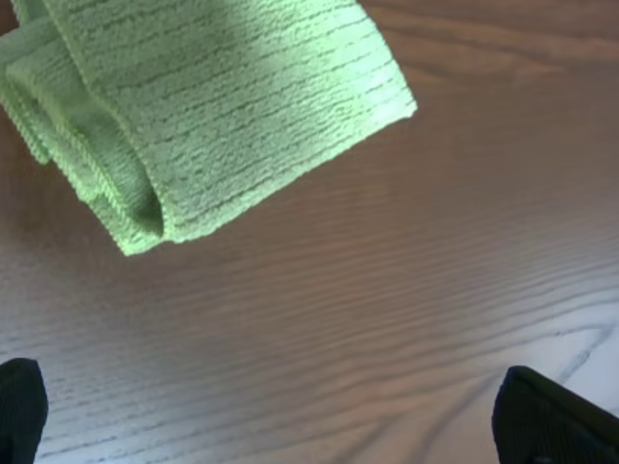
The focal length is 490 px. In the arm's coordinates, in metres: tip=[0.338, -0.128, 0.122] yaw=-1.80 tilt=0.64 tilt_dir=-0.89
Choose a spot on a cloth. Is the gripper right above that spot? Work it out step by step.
Cloth: pixel (193, 72)
Where the gripper would land: (139, 300)
Offset right in the picture ≈ 0.011 m
Offset up in the picture ≈ 0.091 m
Picture right, in the arm's axes = (cos(yaw), sin(yaw)) = (cos(-1.80), sin(-1.80)) = (-0.227, -0.974)
Picture up, in the arm's axes = (-sin(yaw), cos(yaw)) = (0.974, -0.227)
Move = offset right × picture right + offset up × picture up = 0.011 × (-0.227, -0.974) + 0.091 × (0.974, -0.227) = (0.086, -0.031) m
Goal = tip + move = (0.338, -0.128) + (0.086, -0.031) = (0.424, -0.159) m
Length of the move = √(0.086² + (-0.031)²) = 0.091 m
Lined up (within 0.02 m)? 0.091 ≥ 0.02, so no
